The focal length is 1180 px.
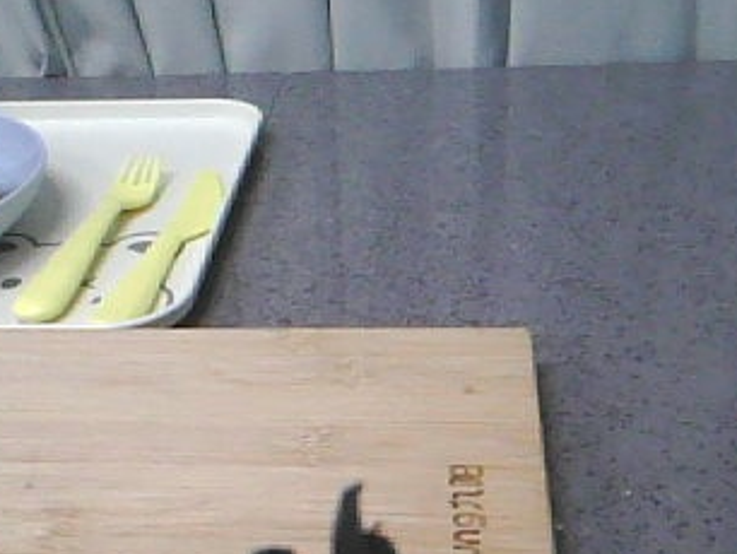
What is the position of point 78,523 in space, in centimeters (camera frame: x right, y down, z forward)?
(-8.6, 7.3, 34.5)

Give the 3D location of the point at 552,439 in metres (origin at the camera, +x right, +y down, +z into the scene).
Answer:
(0.062, 0.055, 0.405)

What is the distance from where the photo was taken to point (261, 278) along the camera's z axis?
52.1cm

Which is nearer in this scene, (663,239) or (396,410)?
(396,410)

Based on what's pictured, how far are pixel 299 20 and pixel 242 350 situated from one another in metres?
0.383

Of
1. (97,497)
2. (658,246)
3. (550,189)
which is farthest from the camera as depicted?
(550,189)

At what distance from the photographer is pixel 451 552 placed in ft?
1.080

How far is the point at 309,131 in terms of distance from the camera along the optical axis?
68.1 cm

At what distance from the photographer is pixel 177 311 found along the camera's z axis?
47.0cm

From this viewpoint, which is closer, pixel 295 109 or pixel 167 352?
pixel 167 352

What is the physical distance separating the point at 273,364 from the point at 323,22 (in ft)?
1.294

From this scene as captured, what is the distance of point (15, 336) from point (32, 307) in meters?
0.036

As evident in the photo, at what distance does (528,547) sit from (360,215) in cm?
27.3

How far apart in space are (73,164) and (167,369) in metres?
0.254

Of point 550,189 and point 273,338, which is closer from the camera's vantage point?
point 273,338

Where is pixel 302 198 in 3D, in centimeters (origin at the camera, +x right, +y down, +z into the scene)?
(-3.4, -4.0, 59.8)

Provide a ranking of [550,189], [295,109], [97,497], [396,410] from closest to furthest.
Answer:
[97,497] < [396,410] < [550,189] < [295,109]

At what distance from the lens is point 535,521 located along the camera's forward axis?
340 millimetres

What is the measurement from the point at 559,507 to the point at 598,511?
0.038 ft

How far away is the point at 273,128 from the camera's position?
0.688 metres

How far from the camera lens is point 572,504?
374mm

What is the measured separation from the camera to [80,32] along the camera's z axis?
0.775 metres

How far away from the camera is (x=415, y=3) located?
759mm
